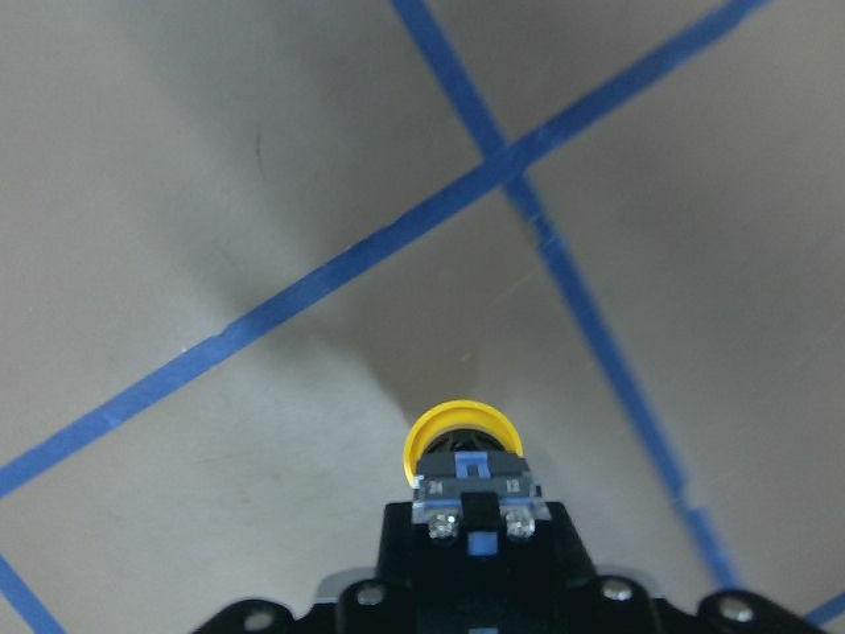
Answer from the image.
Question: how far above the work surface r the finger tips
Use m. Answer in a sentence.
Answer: The tool tip's height over the work surface is 0.079 metres.

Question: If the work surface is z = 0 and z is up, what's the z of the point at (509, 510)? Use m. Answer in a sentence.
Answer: The point at (509, 510) is 0.103 metres above the work surface.

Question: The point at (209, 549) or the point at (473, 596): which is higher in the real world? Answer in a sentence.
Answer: The one that's higher is the point at (473, 596).

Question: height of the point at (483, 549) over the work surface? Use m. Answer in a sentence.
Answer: Relative to the work surface, the height of the point at (483, 549) is 0.109 metres.

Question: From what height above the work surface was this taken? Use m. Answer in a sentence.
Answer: The lens's height over the work surface is 0.224 metres.

